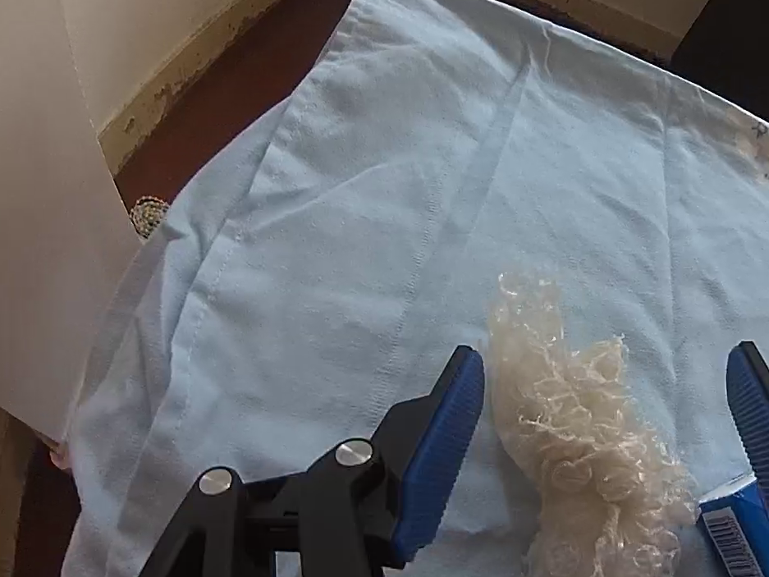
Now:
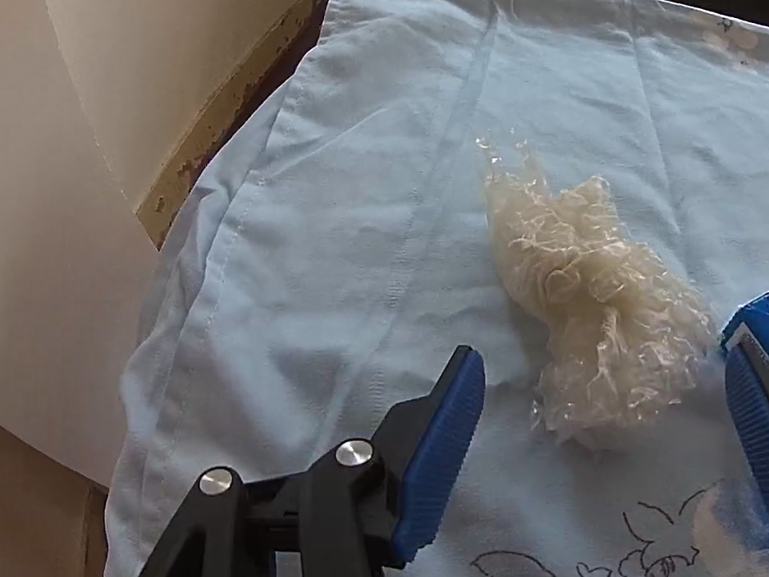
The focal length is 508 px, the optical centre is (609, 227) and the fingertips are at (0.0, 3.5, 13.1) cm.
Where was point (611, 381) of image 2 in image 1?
out of view
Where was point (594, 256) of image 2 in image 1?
[609, 454]
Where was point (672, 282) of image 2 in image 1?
[672, 476]
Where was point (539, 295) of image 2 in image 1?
[541, 472]
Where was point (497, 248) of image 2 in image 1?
[498, 395]
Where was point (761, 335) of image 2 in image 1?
[740, 523]
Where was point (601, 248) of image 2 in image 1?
[616, 444]
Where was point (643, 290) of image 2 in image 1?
[649, 493]
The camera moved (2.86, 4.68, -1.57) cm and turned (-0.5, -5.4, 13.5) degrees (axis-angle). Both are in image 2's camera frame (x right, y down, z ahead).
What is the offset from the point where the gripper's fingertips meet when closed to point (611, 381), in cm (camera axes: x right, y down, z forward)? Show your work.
In image 1: out of view, so can't triangulate
Depth by eye: about 12.5 cm
Right of the camera = (x - centre x) * depth / focal length = (611 - 609) * 12.5 / 508 = 0.0 cm
Down from the camera = (y - centre y) * depth / focal length = (381 - 227) * 12.5 / 508 = 3.8 cm
From the fingertips = (right, down, depth) - fingertips = (0.0, 3.8, 12.5) - (0.0, 3.5, 13.1) = (0.0, 0.3, -0.6) cm
Would closing now pinch that exact spot? yes
